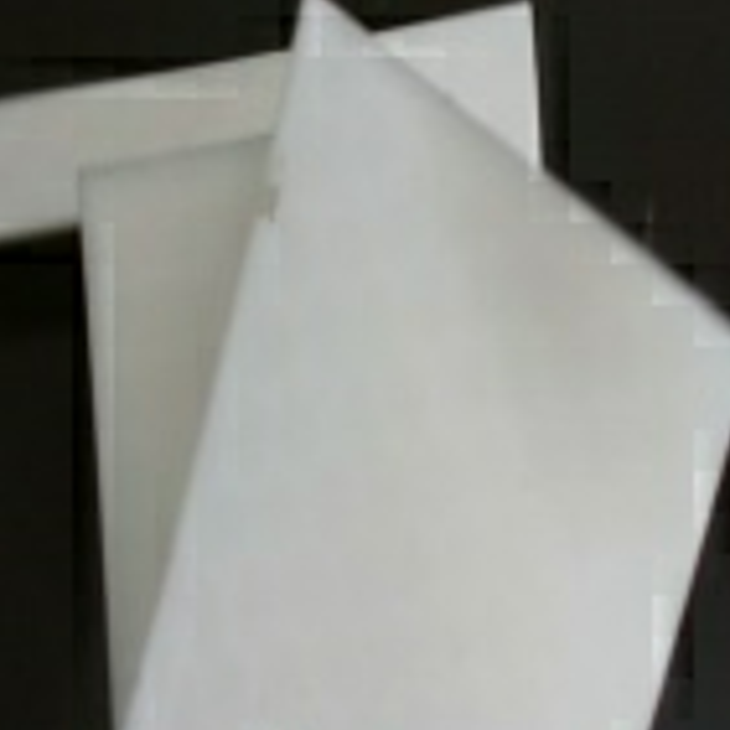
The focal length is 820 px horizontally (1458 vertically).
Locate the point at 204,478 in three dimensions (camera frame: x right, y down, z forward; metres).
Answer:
(-0.018, 0.007, 0.092)

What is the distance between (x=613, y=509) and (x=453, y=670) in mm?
21

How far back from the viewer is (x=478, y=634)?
0.10 m

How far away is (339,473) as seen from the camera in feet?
0.31

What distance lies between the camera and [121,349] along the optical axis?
0.12m

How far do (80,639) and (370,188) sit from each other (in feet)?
0.65

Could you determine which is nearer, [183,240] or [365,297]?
[365,297]

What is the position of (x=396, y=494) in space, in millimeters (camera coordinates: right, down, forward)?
(4, 8, 94)

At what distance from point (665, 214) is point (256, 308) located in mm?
210

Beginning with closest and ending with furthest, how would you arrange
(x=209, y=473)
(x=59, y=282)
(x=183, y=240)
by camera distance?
1. (x=209, y=473)
2. (x=183, y=240)
3. (x=59, y=282)

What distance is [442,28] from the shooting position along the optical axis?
231 mm

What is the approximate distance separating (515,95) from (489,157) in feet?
0.48

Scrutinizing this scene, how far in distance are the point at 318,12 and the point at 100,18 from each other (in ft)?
0.59

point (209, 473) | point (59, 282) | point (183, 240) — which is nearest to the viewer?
point (209, 473)

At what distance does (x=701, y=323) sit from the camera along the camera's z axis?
0.09 meters

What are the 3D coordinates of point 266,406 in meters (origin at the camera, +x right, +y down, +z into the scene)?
(-0.011, 0.003, 0.092)

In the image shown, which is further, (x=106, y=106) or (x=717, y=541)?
(x=717, y=541)

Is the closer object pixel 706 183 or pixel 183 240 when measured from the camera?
pixel 183 240

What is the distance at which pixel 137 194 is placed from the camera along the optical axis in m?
0.12

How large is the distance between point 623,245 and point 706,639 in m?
0.21

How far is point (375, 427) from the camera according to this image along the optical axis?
0.306ft

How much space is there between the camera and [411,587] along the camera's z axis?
9.4cm

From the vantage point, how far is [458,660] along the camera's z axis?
0.310 feet
